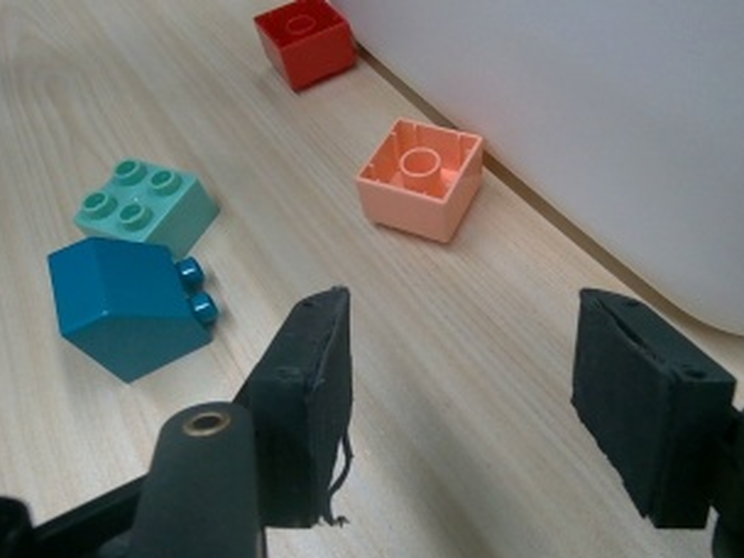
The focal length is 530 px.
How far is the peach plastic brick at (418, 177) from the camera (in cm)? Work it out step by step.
Actual size ~ 3.6 cm
Edge pixels: (404, 228), (434, 125)
Apparent size = sqrt((434 - 404)**2 + (228 - 125)**2) = 107 px
Depth = focal length * actual size / apparent size = 530 * 3.6 / 107 = 17.8 cm
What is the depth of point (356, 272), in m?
0.177
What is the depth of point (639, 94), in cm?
11.4
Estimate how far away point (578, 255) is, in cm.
17.3
